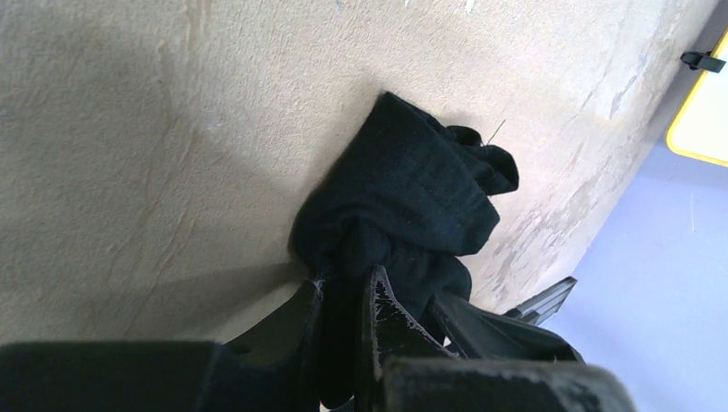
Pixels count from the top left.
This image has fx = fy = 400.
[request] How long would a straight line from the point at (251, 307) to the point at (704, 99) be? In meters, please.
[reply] 0.541 meters
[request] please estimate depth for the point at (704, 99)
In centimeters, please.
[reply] 43.7 centimeters
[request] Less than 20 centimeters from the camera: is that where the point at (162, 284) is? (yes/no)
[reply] Yes
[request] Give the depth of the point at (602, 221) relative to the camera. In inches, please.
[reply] 24.6 inches
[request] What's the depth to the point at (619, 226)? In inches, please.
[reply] 25.9 inches
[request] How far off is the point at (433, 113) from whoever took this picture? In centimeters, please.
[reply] 16.1 centimeters
